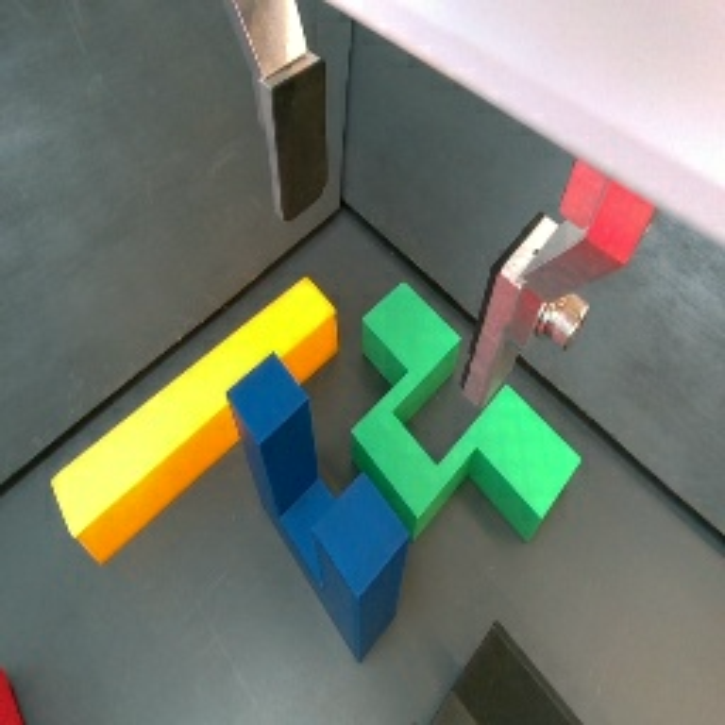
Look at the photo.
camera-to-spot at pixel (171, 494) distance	29.6 centimetres.
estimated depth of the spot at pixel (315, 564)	24.5 centimetres.
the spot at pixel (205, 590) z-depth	27.3 centimetres.
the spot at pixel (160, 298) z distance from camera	34.6 centimetres.
